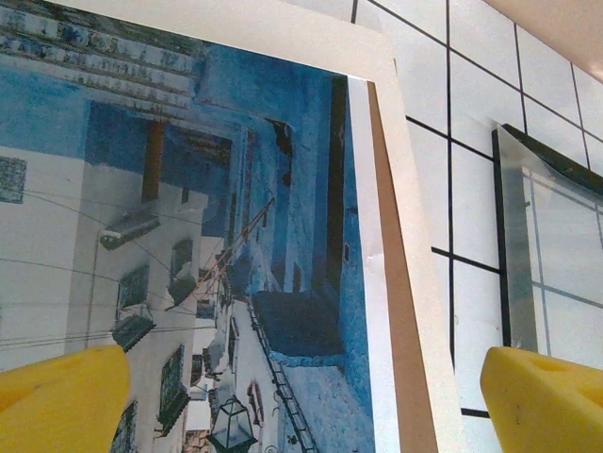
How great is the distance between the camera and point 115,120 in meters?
0.18

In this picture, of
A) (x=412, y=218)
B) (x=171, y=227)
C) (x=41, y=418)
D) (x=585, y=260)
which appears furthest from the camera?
(x=585, y=260)

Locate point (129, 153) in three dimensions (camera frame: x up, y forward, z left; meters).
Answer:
(0.037, 0.183, 0.084)

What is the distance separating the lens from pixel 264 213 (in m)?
0.21

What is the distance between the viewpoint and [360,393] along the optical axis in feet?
0.66

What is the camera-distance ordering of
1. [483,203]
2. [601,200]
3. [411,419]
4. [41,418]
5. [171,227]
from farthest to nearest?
[601,200] > [483,203] > [411,419] > [171,227] > [41,418]

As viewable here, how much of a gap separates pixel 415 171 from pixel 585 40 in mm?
338

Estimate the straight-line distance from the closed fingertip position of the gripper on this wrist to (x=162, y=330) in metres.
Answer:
0.10

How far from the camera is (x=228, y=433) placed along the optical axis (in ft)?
0.55

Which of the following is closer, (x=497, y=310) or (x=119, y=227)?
(x=119, y=227)

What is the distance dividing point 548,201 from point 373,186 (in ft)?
0.66

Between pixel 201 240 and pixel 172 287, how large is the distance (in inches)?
1.06

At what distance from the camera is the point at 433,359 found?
22.9 centimetres

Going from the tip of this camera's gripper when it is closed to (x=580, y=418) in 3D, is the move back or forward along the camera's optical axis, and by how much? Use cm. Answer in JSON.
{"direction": "back", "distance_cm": 3.1}

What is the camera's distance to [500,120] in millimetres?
340

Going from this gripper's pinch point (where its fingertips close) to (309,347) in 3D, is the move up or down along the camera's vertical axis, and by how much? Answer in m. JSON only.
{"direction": "down", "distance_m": 0.028}

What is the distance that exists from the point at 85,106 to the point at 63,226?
61 mm

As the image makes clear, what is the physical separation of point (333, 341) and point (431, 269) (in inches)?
3.59

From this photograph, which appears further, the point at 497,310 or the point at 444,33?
the point at 444,33

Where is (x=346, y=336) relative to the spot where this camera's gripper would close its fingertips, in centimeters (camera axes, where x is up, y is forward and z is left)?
(-2.5, 11.3, -2.4)

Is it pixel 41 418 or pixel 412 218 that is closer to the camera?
pixel 41 418

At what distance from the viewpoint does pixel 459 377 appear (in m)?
0.23

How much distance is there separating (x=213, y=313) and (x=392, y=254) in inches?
4.67

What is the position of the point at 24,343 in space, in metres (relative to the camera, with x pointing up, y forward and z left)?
(-0.045, 0.145, 0.109)

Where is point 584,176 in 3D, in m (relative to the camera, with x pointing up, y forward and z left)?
(0.051, 0.363, -0.281)

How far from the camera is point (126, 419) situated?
0.500ft

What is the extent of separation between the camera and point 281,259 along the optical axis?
0.20 meters
